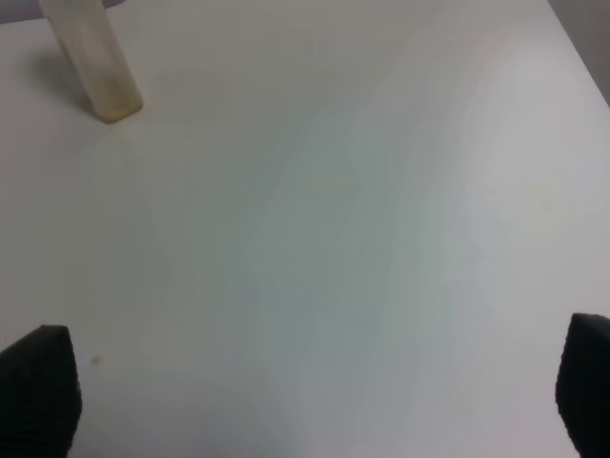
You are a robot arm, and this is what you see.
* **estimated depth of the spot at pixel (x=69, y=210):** 45 cm.
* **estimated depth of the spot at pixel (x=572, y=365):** 11 cm.
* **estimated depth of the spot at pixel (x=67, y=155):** 49 cm.
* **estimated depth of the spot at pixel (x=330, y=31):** 57 cm.
